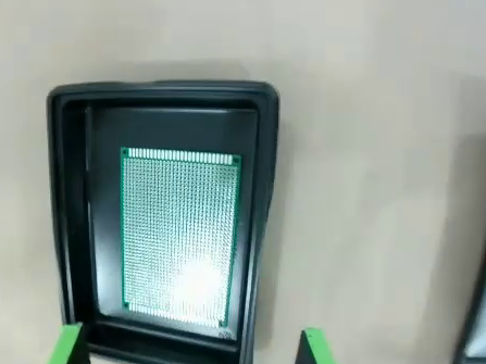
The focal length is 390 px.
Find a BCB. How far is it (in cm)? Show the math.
Location: (179, 234)
Opposite edges: (120, 240), (234, 245)
Size in the image = √((234 - 120)² + (245 - 240)²) = 114 px
Actual size ≈ 8.0 cm
Distance = focal length · actual size / size in the image = 390 · 8.0 / 114 = 27.4 cm
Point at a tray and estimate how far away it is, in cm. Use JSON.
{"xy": [67, 227], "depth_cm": 25.0}
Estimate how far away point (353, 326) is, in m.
0.238
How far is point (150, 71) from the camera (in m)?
0.231
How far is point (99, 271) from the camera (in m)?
0.284
